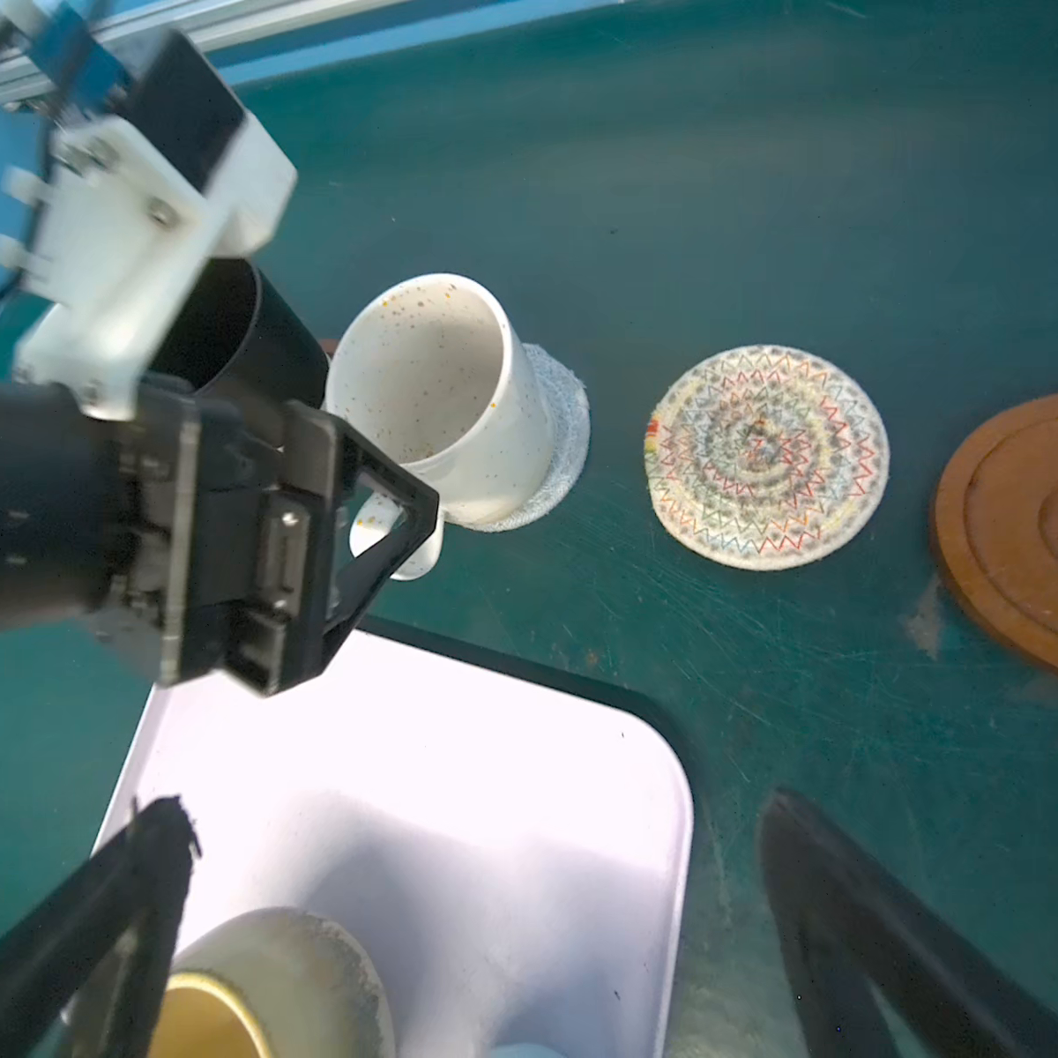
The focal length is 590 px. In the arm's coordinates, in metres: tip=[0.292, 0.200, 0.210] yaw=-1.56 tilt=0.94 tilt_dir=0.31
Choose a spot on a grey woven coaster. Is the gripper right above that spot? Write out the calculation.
Grey woven coaster: pixel (567, 430)
Where the gripper would land: (620, 788)
Gap right in the picture: about -0.008 m
Gap up in the picture: about 0.167 m
Picture right, in the arm's axes = (cos(yaw), sin(yaw)) = (cos(-1.56), sin(-1.56)) = (0.011, -1.000)
Picture up, in the arm's axes = (-sin(yaw), cos(yaw)) = (1.000, 0.011)
Move = gap right * picture right + gap up * picture up = -0.008 * (0.011, -1.000) + 0.167 * (1.000, 0.011) = (0.167, 0.010) m
Goal = tip + move = (0.292, 0.200) + (0.167, 0.010) = (0.459, 0.210) m
Length of the move = sqrt(0.167^2 + 0.010^2) = 0.167 m
Lined up (within 0.02 m)? 0.167 >= 0.02, so no
